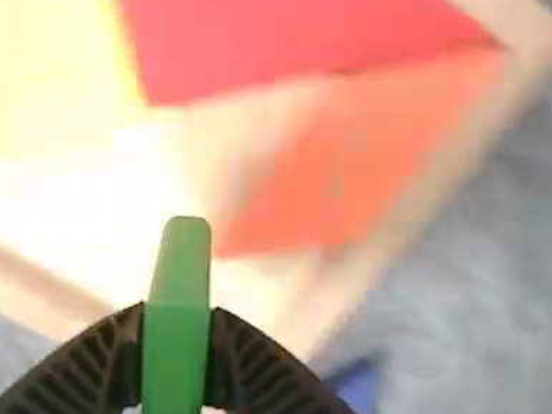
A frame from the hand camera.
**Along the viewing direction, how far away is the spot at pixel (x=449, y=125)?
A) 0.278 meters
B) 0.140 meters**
B

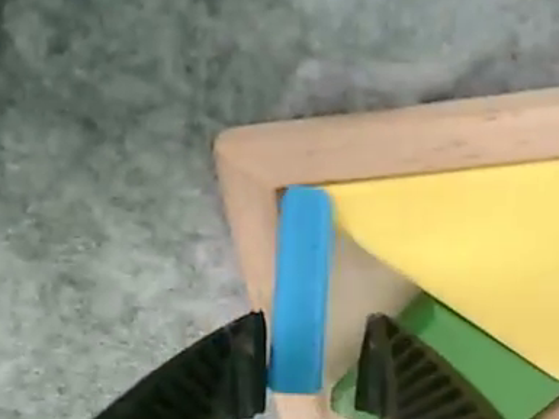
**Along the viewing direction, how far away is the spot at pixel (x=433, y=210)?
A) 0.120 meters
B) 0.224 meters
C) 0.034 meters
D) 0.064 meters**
A

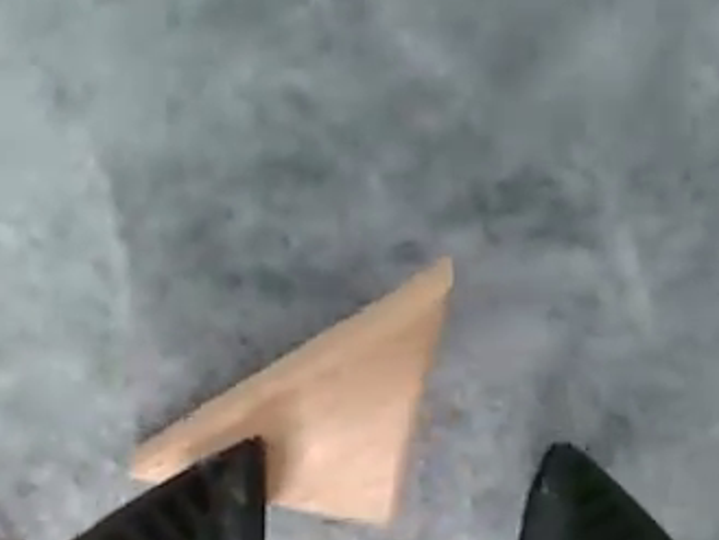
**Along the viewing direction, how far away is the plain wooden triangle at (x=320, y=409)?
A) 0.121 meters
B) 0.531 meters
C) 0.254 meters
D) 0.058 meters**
A

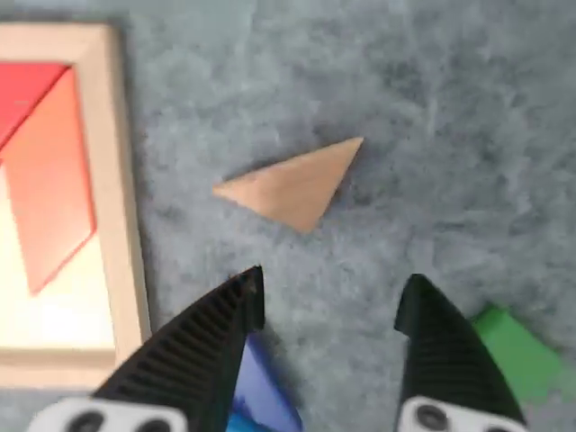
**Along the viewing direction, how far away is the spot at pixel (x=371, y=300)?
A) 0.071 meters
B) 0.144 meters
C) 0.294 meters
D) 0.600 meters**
B

